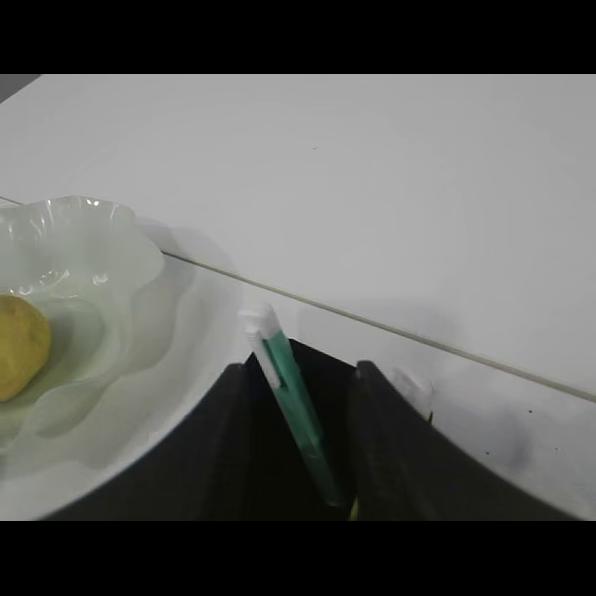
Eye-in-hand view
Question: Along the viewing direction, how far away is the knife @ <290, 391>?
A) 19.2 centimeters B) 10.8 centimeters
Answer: A

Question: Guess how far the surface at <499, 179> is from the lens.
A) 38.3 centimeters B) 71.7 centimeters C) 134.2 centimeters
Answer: A

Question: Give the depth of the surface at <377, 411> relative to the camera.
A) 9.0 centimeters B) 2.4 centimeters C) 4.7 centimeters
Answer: A

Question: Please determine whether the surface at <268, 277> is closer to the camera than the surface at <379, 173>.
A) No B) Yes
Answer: B

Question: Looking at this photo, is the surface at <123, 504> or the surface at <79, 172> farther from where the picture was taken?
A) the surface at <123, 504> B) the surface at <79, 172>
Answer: B

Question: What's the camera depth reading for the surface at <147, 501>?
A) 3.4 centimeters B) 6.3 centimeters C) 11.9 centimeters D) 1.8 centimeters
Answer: B

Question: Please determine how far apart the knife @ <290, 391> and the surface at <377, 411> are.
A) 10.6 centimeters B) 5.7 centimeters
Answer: A

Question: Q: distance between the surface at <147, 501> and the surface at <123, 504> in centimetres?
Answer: 0.3 centimeters

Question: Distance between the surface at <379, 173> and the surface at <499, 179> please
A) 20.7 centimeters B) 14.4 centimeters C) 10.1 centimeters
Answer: C

